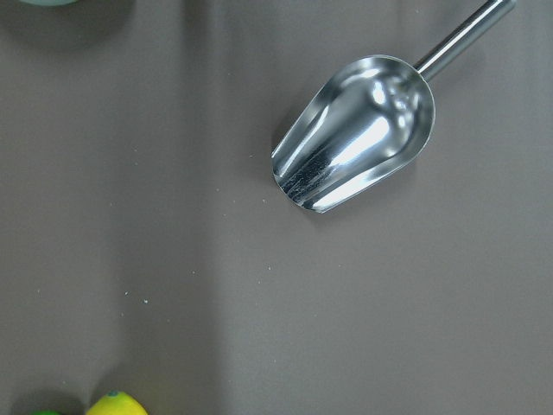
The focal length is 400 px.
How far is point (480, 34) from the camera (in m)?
0.32
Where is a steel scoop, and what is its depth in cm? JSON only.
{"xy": [353, 134], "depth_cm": 34.8}
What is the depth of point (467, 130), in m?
0.37
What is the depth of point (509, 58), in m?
0.37
